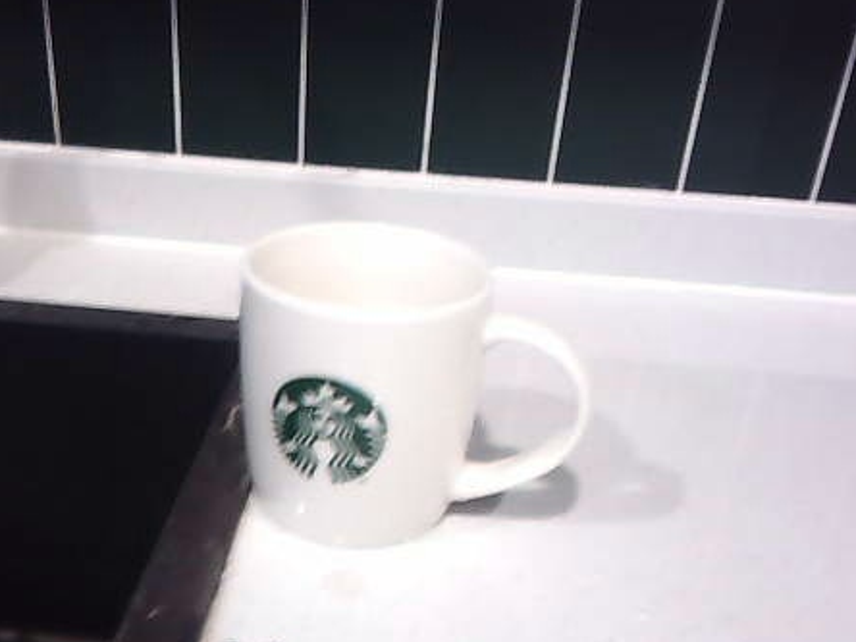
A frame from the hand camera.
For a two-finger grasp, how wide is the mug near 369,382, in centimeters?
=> about 11.6 centimeters
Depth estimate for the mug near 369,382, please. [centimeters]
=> about 27.1 centimeters
